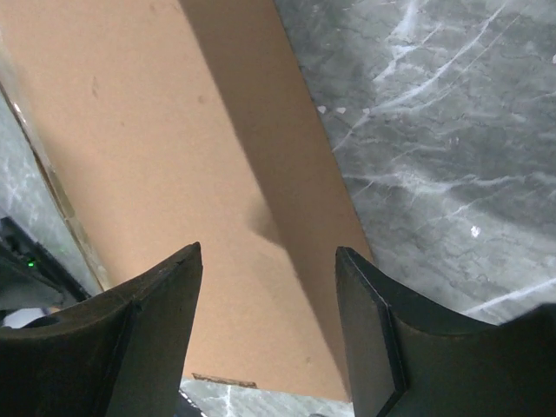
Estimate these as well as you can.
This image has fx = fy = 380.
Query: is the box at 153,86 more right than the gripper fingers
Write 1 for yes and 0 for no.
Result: 0
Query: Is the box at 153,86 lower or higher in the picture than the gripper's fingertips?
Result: higher
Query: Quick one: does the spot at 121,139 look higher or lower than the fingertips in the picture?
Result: higher
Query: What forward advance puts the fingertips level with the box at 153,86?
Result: 6.5 centimeters
